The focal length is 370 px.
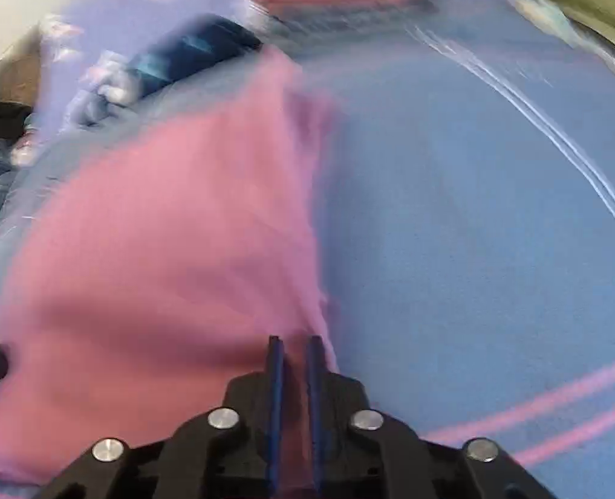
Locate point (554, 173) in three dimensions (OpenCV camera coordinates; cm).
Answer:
(12.4, -3.8, 15.3)

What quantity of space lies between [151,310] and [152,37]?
1.05 meters

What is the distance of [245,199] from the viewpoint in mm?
165

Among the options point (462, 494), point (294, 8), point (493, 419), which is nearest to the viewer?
point (462, 494)

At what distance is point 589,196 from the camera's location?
138mm

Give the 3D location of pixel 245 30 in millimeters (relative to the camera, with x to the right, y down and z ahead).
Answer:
(-94, -345, 506)

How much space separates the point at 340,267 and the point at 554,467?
0.352ft

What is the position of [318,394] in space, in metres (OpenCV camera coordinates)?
(0.003, 0.036, 0.089)

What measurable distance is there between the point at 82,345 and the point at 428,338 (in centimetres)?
14.7

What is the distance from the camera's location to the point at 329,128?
8.96 inches

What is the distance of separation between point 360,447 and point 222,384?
6.1 centimetres

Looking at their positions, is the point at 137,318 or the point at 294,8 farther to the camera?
the point at 294,8

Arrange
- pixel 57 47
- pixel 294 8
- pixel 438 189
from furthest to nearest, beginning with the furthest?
pixel 57 47 > pixel 294 8 > pixel 438 189

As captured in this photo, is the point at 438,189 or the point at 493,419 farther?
the point at 438,189

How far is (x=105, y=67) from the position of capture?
3.080ft

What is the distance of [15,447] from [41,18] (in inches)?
67.99

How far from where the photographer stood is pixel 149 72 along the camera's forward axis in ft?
1.64

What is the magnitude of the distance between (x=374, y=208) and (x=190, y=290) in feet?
0.28

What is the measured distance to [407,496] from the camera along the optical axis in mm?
54

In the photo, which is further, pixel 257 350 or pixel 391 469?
pixel 257 350

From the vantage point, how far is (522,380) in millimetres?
95

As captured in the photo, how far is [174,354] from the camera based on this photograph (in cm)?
12.8

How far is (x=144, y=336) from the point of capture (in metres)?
0.14
